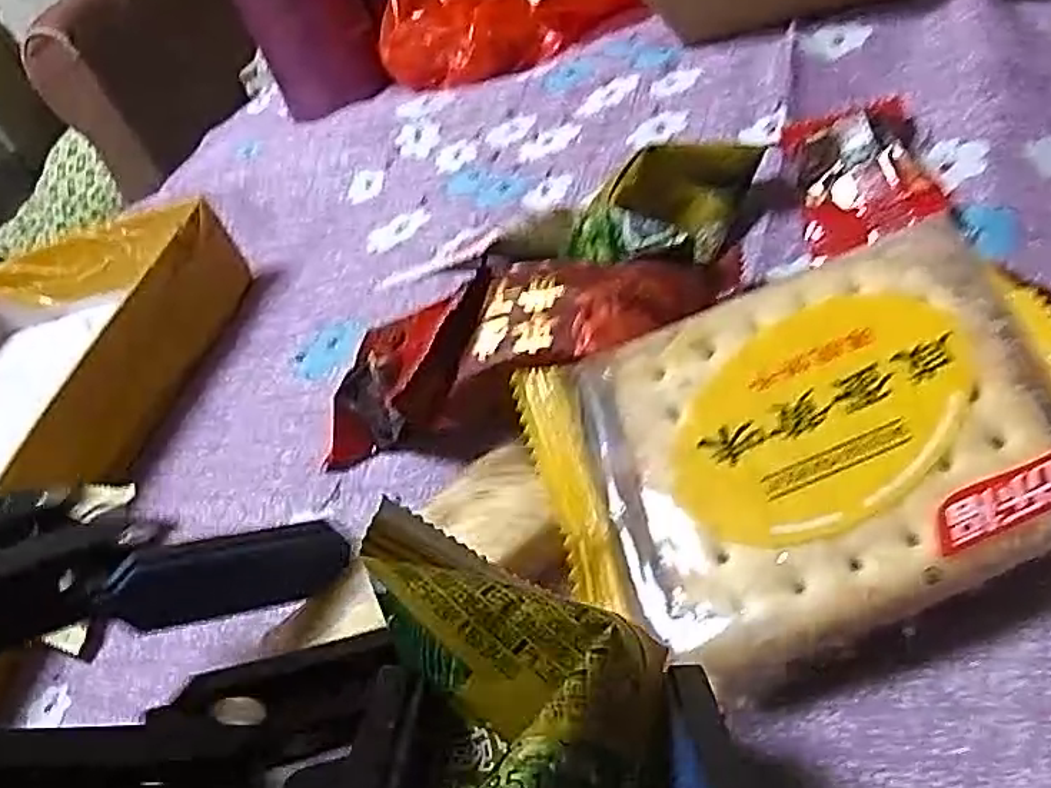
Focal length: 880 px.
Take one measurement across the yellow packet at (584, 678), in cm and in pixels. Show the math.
Actual size ≈ 3.0 cm
Edges: (449, 710), (666, 659)
Apparent size = √((666 - 449)² + (710 - 659)²) = 223 px
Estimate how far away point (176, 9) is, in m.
1.23
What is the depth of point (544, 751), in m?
0.10
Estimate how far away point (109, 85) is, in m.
1.18
